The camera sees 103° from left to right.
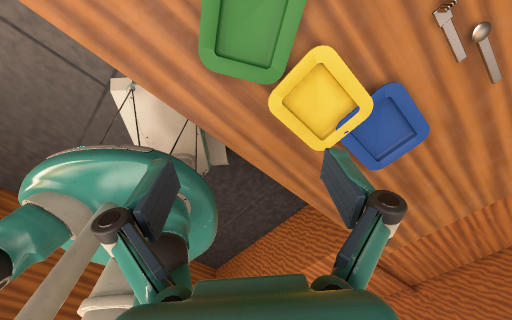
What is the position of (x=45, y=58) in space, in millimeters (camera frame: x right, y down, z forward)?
(-1046, -504, 1016)

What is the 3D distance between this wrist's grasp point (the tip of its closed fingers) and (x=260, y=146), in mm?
396

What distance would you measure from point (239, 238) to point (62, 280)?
162.5 cm

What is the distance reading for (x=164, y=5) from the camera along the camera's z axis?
0.36 meters

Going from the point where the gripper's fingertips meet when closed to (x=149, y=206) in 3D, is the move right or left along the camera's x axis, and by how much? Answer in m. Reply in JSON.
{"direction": "left", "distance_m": 0.047}

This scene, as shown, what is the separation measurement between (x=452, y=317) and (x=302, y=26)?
208.4cm

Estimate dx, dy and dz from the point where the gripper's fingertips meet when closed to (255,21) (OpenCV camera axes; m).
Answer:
(0.003, -0.257, 0.237)

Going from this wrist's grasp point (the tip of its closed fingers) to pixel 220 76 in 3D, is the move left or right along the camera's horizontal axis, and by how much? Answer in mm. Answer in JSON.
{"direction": "left", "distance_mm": 70}

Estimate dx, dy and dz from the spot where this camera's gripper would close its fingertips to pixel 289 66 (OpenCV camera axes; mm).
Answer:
(74, -199, 288)

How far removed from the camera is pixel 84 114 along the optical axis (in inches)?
46.66

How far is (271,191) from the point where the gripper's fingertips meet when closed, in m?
1.49

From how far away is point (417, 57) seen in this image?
0.43 meters

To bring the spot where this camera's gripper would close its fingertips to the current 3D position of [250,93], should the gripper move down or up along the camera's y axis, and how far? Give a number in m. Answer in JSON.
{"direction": "up", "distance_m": 0.152}

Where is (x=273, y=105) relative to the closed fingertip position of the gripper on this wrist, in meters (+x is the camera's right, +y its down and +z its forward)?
(0.043, -0.124, 0.313)

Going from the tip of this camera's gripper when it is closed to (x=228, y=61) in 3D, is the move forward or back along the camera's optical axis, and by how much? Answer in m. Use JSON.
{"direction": "forward", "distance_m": 0.258}

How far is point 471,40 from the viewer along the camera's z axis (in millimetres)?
414

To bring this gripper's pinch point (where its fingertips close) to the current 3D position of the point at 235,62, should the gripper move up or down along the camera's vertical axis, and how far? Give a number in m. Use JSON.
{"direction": "up", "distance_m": 0.194}

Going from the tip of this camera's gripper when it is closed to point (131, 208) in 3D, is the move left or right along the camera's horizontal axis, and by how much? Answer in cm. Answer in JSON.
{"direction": "left", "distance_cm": 5.5}

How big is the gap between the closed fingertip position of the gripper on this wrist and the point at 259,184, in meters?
1.43

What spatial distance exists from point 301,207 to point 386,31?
1487 millimetres
